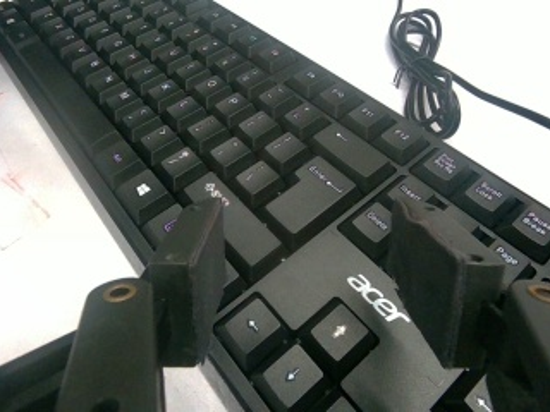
In the depth comparison of the Acer logo at (x=378, y=297) and the surface at (x=48, y=229), the closer one is the Acer logo at (x=378, y=297).
Looking through the camera, the surface at (x=523, y=198) is about 138 mm away.
The distance between the camera and the arrow keys at (x=293, y=373) comes out to 107 mm.
The segment joining the Acer logo at (x=378, y=297) and the arrow keys at (x=293, y=373) has a length of 37 mm.
Comparing the surface at (x=382, y=339) with the surface at (x=516, y=163), the nearer to the camera is the surface at (x=382, y=339).
